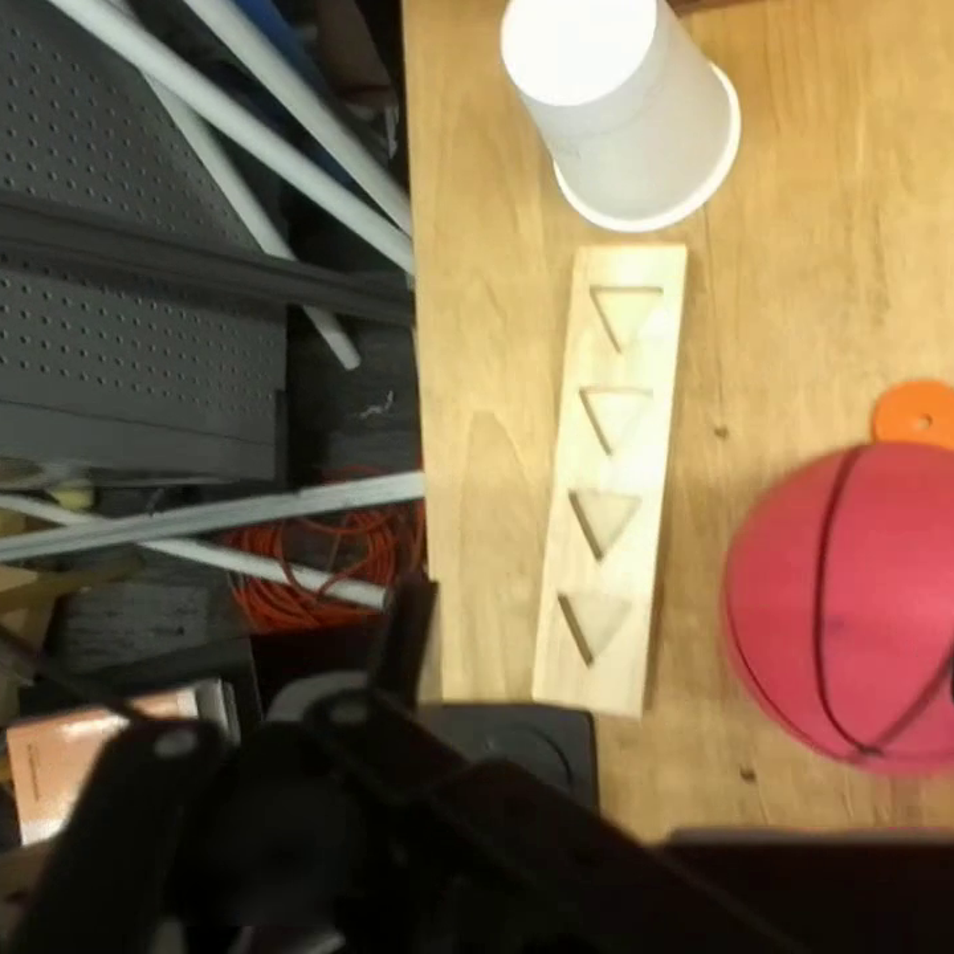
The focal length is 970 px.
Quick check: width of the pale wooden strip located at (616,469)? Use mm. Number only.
53
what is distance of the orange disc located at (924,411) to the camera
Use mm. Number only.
397
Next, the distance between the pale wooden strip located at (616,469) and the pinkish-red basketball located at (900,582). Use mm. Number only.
131
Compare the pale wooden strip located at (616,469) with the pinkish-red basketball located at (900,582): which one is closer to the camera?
pinkish-red basketball
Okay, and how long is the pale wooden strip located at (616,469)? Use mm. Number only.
210
